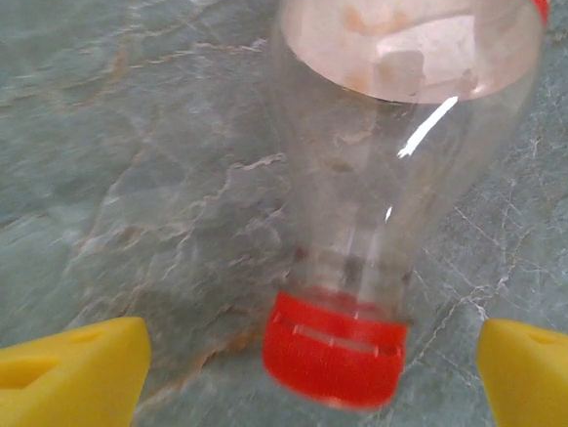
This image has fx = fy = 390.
Input: Which arrow key, left or right, moves a cursor on this image from the red cap at x=335, y=358 toward the bottle at x=443, y=25?
Output: right
Input: Say the bottle at x=443, y=25 is blown leftward. Does it drift toward the edge or the middle of the image?
Output: the middle
